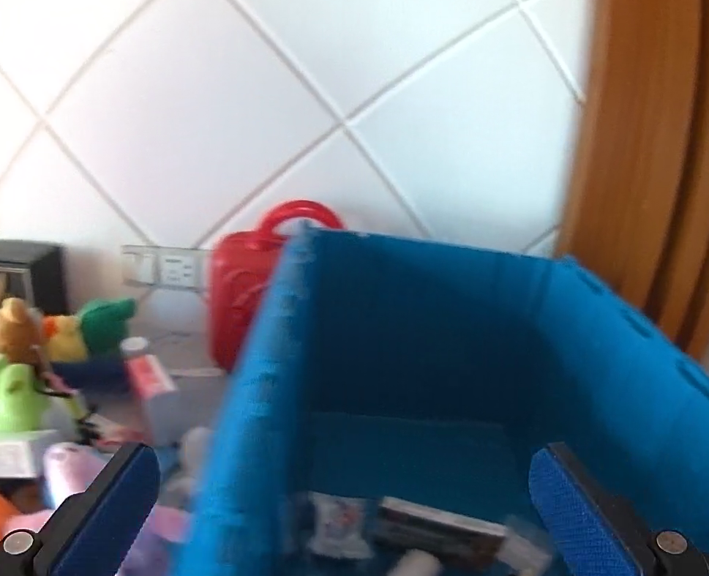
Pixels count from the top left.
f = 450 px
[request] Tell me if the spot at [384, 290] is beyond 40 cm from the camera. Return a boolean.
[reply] True
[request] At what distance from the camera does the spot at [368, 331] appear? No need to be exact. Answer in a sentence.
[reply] The distance between the lens and the spot at [368, 331] is 63 cm.
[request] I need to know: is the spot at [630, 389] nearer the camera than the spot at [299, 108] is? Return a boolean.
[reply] True
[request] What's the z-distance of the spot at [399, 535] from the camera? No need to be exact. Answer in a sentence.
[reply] From the viewpoint of this photo, the spot at [399, 535] is 43 cm away.
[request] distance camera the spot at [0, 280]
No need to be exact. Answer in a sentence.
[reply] Judging by eye, the spot at [0, 280] is 64 cm from the camera.
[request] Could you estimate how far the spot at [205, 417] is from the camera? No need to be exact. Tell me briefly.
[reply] The spot at [205, 417] is at a depth of 61 cm.
